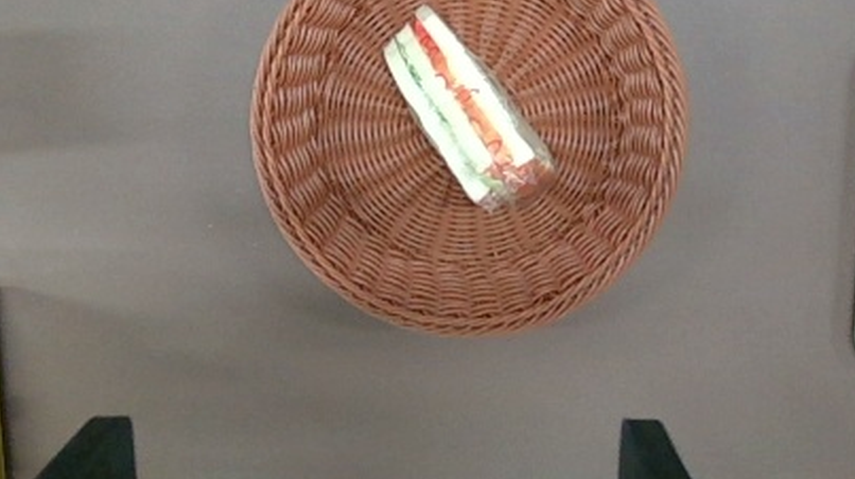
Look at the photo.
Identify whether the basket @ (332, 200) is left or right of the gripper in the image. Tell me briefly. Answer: Left, I think.
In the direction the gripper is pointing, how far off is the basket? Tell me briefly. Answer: I'd say 440 millimeters.
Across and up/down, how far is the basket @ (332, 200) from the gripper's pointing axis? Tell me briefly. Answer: You'd move 68 millimeters to the left and 45 millimeters down.
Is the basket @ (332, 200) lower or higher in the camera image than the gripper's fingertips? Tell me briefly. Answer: In the camera image, the basket @ (332, 200) appears higher than the gripper's fingertips.
